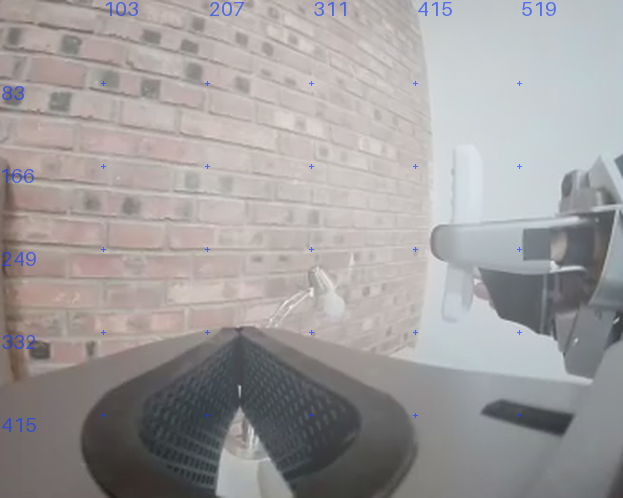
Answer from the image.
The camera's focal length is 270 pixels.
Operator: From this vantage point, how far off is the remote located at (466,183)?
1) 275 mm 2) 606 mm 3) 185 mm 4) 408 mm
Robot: 3
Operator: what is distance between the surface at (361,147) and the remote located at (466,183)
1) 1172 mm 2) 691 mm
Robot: 2
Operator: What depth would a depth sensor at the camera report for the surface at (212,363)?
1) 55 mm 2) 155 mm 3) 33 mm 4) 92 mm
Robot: 4
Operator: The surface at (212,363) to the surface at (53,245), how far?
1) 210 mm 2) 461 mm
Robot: 2
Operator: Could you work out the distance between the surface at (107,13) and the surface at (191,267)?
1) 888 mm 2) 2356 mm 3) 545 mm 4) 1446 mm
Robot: 3
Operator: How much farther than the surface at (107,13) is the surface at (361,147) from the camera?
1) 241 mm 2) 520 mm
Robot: 2
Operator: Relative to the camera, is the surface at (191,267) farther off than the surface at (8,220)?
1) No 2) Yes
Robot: 2
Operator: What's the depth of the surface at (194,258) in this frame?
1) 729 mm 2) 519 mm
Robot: 2
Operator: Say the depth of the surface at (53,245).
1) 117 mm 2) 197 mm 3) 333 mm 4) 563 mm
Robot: 3
